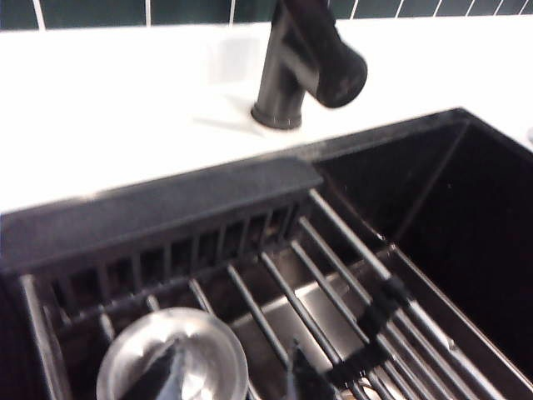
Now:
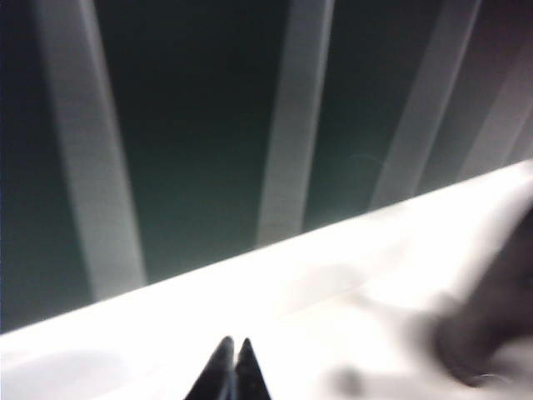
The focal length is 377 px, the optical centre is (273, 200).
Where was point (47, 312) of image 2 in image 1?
[24, 21]
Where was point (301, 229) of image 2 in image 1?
[194, 18]
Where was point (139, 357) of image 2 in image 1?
[82, 77]
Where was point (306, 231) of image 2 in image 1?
[198, 21]
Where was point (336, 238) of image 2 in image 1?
[219, 31]
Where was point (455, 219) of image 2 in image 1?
hidden
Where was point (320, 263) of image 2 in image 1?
[207, 46]
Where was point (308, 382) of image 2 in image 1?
[194, 115]
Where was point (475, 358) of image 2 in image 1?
[290, 92]
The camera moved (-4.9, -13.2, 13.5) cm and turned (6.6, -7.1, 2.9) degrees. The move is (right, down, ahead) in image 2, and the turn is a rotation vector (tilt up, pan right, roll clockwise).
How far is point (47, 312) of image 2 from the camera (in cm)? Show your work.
Match in image 1: (24, 21)
Lens distortion: small
Corrected for the turn = (24, 21) rotated by (-6.6, 7.1, -2.9) degrees = (88, 92)
Parallax in y = 92 - 312 = -220 px
Pixels from centre = 92 - 200 = -108 px
Depth = (focal length * move down - pixels from centre * move ahead) / parallax = (377 * (-13.2) - (-108) * 13.5) / (-220) = (-4976.4 - (-1458)) / (-220) = -3518.4 / (-220) = 16.0 cm
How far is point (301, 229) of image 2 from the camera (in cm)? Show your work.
Match in image 1: (194, 18)
Lens distortion: small
Corrected for the turn = (194, 18) rotated by (-6.6, 7.1, -2.9) degrees = (237, 75)
Parallax in y = 75 - 229 = -154 px
Pixels from centre = 75 - 200 = -125 px
Depth = (focal length * move down - pixels from centre * move ahead) / parallax = (377 * (-13.2) - (-125) * 13.5) / (-154) = (-4976.4 - (-1687.5)) / (-154) = -3288.9 / (-154) = 21.4 cm
